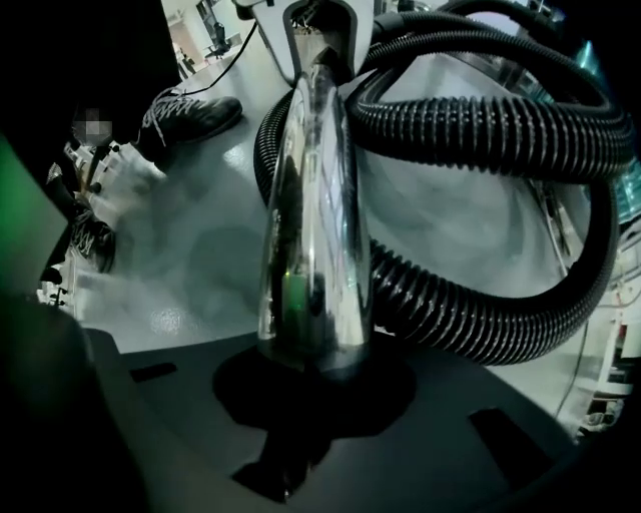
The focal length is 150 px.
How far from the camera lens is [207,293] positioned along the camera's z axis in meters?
0.14

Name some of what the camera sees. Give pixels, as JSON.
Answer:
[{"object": "chrome tube", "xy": [314, 201]}]

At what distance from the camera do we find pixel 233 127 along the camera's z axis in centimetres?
21.2
